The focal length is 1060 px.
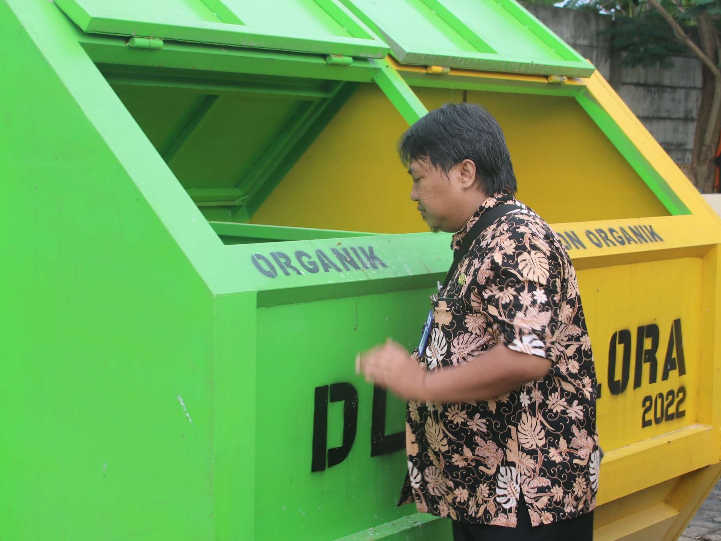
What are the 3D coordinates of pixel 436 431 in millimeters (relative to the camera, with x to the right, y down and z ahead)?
(144, 306, 2003)

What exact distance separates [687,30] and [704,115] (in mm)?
835

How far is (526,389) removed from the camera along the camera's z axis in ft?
6.24

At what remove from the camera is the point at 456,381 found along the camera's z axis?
1825 mm

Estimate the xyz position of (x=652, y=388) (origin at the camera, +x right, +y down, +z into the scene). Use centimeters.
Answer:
(82, 33, 296)

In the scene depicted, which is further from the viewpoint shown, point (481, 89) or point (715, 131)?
point (715, 131)

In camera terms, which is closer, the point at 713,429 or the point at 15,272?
the point at 15,272

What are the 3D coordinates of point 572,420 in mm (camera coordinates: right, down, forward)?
(391, 275, 1941)

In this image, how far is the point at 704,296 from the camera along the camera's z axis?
313 cm

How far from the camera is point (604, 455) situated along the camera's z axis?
2.74m

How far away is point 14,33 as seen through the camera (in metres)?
1.96

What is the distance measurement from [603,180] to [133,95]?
1.52m

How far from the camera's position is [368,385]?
7.03ft

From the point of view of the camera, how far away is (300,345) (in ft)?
6.44

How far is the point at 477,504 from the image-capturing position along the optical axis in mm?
1939

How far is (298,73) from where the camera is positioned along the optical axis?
2.45 m

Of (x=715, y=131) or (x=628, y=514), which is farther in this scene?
(x=715, y=131)

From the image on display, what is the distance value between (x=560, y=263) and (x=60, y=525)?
1038 mm

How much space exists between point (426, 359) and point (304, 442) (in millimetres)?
281

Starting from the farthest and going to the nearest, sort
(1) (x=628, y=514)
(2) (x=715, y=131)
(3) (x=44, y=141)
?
1. (2) (x=715, y=131)
2. (1) (x=628, y=514)
3. (3) (x=44, y=141)

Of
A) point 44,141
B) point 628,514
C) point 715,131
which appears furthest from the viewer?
point 715,131

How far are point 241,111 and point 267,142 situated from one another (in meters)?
0.16

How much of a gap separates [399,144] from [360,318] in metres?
0.35
